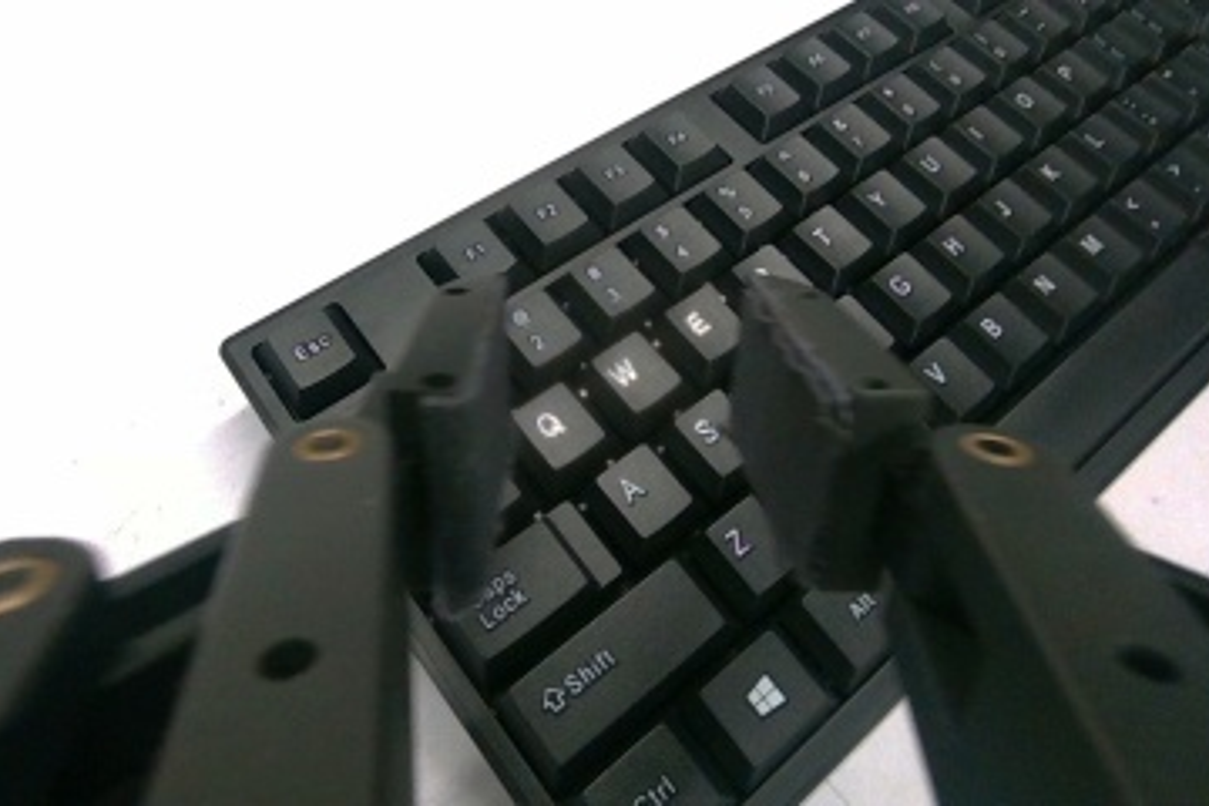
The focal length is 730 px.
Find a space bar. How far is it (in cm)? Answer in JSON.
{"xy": [1120, 364], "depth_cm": 15.2}
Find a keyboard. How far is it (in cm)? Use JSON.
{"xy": [992, 166], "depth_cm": 17.3}
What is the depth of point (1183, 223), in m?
0.169
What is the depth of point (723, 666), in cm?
12.1
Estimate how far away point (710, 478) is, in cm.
13.3
